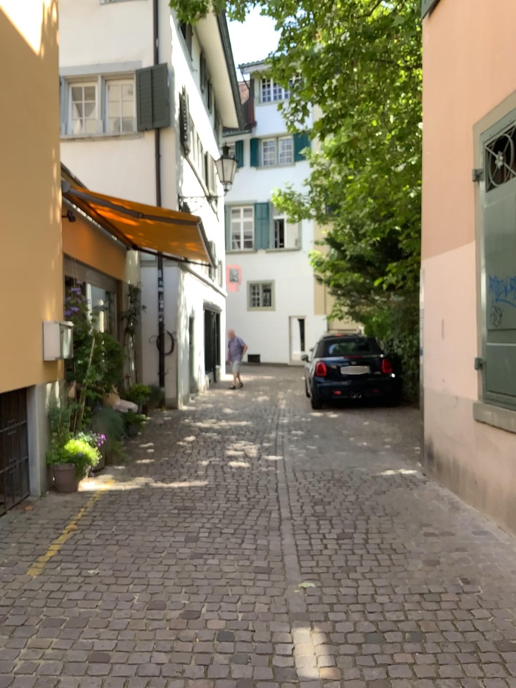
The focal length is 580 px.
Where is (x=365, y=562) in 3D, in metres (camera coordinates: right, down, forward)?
(0.67, 1.39, 3.65)

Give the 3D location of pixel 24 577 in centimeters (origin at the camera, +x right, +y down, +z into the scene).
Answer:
(-138, 138, 339)

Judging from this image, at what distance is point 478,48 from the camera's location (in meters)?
4.49

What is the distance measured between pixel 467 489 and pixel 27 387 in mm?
3767

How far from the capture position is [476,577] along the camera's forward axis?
11.0 ft

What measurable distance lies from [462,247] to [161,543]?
3332 mm

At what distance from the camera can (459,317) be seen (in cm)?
486

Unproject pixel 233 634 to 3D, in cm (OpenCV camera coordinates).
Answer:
(-12, 141, 280)

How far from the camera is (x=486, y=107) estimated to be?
4.26 metres

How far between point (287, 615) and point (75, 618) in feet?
3.54

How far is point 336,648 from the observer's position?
2.67 metres

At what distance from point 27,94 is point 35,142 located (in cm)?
38

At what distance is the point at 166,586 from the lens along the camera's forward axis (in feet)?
10.9

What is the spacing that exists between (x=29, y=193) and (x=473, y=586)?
4.43 meters

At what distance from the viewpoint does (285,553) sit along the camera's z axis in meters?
3.82

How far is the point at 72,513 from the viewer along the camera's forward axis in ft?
15.2

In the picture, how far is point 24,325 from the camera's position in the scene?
477 cm

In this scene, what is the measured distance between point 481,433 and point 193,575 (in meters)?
2.55
